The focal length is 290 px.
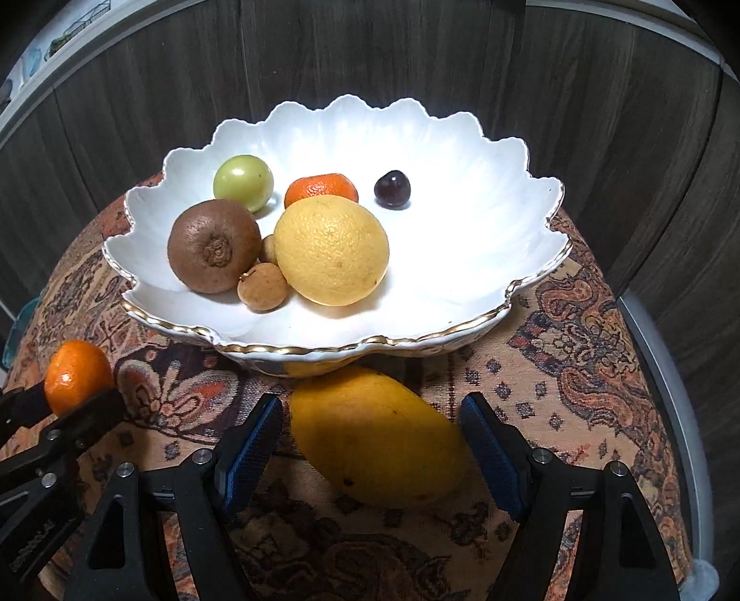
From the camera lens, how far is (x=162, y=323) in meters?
0.083

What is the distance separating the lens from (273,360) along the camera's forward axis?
0.072m

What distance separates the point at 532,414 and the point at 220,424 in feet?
0.510

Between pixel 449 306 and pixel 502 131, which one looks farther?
pixel 502 131

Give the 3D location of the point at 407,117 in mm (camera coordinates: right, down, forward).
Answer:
(36, -176, 239)

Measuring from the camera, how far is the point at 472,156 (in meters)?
0.205

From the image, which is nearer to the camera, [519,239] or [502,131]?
[519,239]

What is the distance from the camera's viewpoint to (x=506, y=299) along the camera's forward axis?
90 millimetres

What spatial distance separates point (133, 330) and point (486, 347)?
0.225m

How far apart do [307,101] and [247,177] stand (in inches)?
12.36

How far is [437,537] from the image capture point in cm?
8.9

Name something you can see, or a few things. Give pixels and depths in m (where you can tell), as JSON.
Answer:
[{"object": "green fruit", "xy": [242, 180], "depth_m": 0.184}, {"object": "small mandarin", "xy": [321, 189]}, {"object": "lemon", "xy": [330, 250], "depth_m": 0.122}, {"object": "white scalloped bowl", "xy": [461, 257], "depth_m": 0.176}, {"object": "kiwi", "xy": [212, 252], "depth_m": 0.127}, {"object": "yellow mango", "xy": [376, 437], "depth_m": 0.091}]

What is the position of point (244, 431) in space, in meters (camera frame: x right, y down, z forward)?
(-0.041, 0.043, 0.083)

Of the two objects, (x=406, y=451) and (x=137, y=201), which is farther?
(x=137, y=201)

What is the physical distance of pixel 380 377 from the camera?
0.110 m

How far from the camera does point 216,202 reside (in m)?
0.135

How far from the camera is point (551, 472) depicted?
59 mm

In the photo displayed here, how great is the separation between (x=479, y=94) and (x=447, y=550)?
0.605 meters
